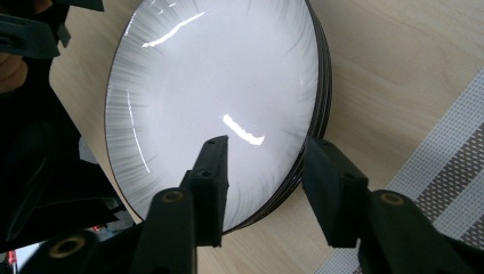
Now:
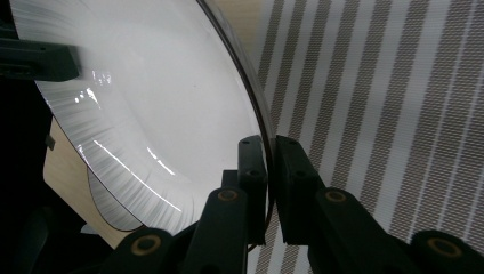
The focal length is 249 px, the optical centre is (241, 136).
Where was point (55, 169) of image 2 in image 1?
[66, 75]
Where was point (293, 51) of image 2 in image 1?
out of view
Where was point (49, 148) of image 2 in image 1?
[62, 44]
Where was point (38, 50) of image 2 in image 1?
moved
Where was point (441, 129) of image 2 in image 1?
out of view
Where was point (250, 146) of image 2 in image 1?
on the gripper
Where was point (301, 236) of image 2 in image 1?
on the gripper
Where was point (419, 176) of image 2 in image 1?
out of view
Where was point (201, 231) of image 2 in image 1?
on the gripper
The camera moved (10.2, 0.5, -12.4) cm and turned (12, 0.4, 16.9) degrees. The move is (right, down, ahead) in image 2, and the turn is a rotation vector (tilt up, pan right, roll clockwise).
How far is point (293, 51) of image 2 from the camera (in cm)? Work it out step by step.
Match in image 1: out of view, so can't triangulate
Depth ≈ 21.8 cm
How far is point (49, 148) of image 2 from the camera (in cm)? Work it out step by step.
Match in image 1: (62, 44)
Lens distortion: small
Without the rotation = (62, 44) rotated by (-12, -0.4, -16.9) degrees = (54, 152)
Shift in x = 54 − 49 = 5 px, too small to triangulate
Depth ≈ 54.2 cm
